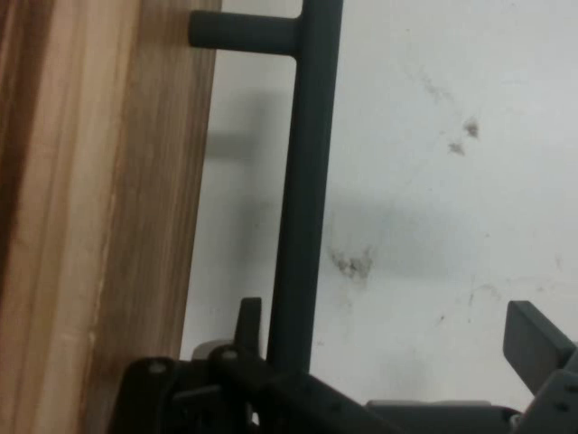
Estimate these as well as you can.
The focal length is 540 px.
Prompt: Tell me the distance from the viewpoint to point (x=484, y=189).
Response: approximately 25.9 cm

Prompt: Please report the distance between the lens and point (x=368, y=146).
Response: approximately 26.4 cm

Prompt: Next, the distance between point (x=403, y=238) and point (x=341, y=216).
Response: approximately 3.0 cm

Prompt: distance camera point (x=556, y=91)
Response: approximately 26.5 cm

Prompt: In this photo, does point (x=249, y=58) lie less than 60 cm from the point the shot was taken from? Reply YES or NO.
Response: YES

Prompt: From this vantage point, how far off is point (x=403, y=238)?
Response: approximately 25.7 cm

